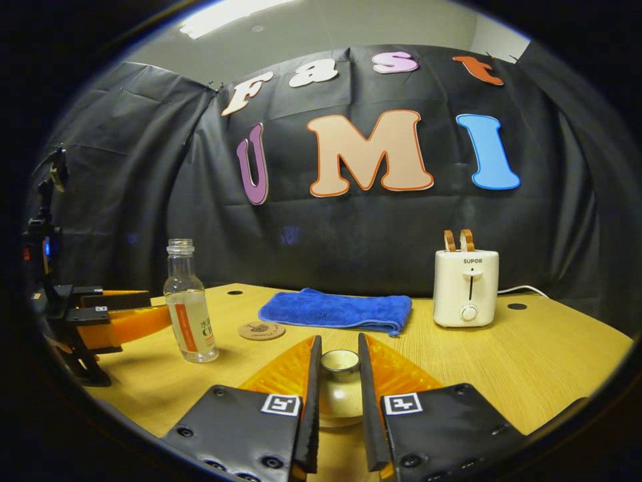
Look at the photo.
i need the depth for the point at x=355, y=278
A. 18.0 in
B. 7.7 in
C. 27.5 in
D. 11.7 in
C.

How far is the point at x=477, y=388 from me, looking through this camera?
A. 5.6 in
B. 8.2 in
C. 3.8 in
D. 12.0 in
A.

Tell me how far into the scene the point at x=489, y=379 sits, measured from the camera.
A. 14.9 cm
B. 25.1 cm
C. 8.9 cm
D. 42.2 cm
A.

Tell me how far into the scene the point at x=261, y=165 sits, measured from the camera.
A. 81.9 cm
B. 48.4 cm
A.

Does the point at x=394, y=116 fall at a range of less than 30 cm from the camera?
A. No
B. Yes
A.

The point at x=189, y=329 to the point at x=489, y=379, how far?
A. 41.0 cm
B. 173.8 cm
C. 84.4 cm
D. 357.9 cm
A.

